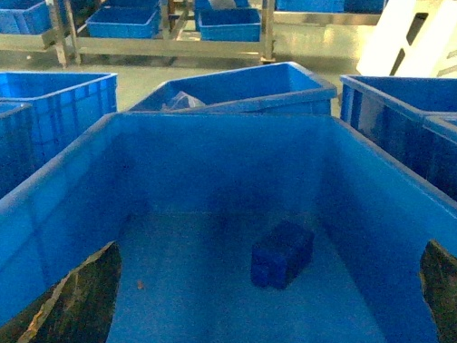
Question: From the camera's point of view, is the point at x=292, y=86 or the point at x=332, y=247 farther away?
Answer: the point at x=292, y=86

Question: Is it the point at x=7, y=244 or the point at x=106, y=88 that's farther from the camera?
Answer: the point at x=106, y=88

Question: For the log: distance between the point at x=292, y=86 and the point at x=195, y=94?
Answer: about 25.7 centimeters

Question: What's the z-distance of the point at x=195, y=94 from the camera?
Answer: about 97.7 centimeters

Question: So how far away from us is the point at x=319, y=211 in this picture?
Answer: about 53.9 centimeters

